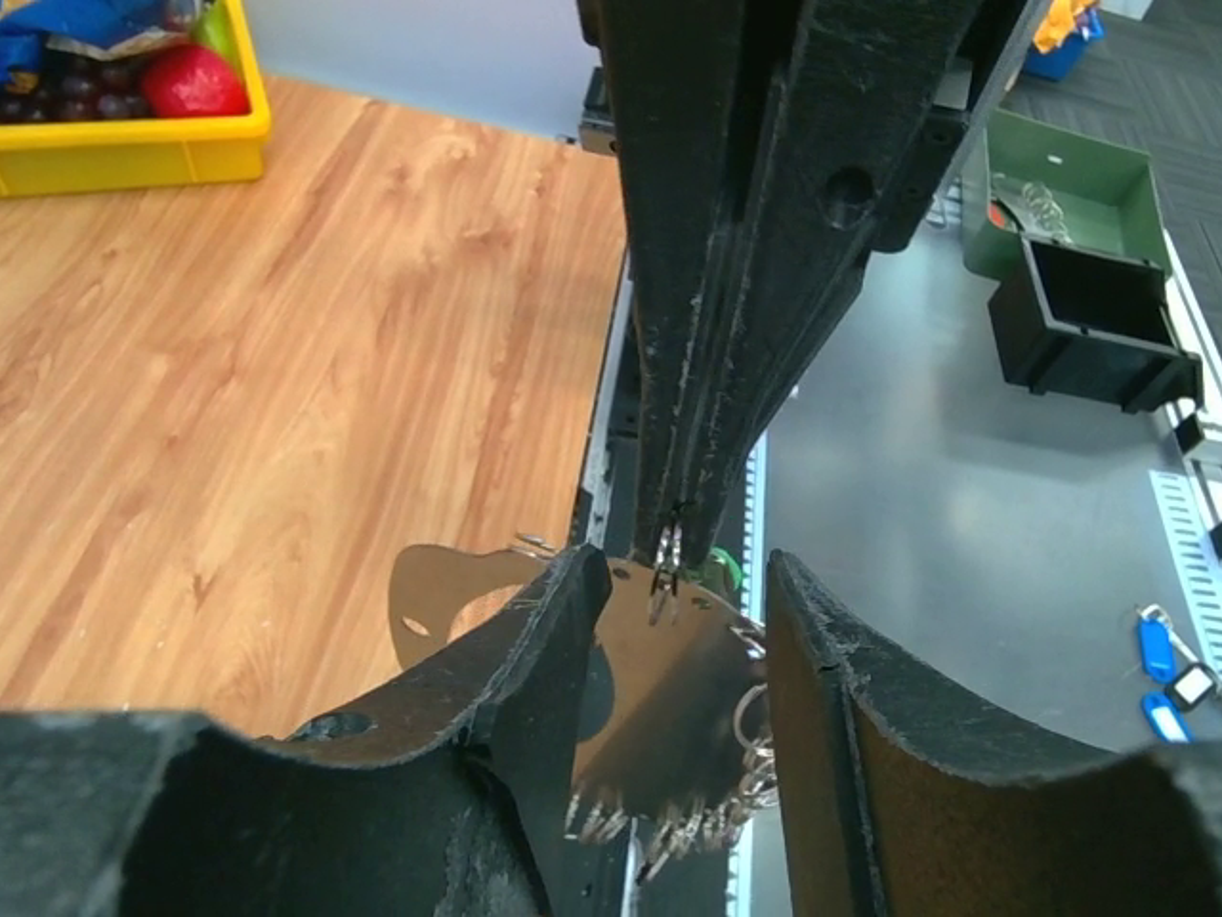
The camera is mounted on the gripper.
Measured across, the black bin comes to 17 cm.
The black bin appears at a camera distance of 66 cm.
